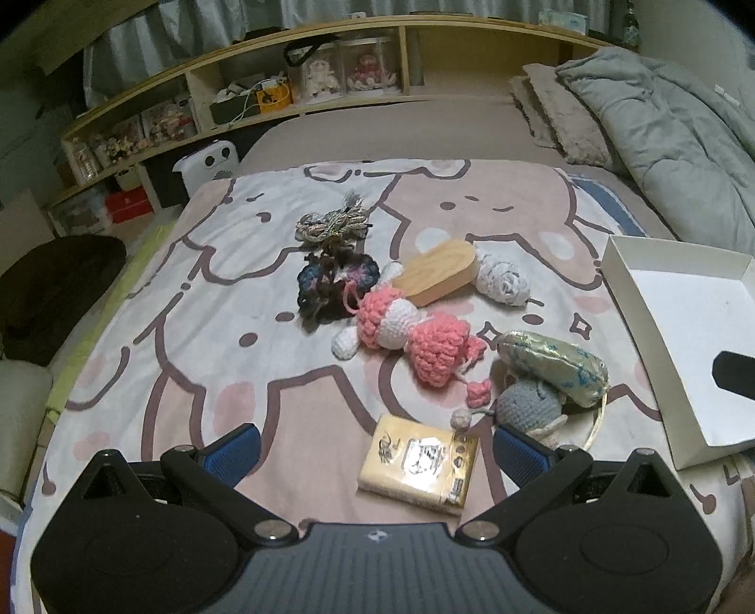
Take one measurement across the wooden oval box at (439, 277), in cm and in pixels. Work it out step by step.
True size ≈ 5.1 cm
Opposite edges: (426, 251), (448, 294)
Apparent size = √((448 − 426)² + (294 − 251)²) = 48 px
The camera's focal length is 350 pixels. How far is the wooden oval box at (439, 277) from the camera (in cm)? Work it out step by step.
Distance = focal length × true size ÷ apparent size = 350 × 5.1 ÷ 48 = 37.2 cm
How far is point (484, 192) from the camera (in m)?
0.50
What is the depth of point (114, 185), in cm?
109.0
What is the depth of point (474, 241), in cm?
42.1
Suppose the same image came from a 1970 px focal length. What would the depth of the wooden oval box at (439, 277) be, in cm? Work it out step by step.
Distance = focal length × true size ÷ apparent size = 1970 × 5.1 ÷ 48 = 209.3 cm
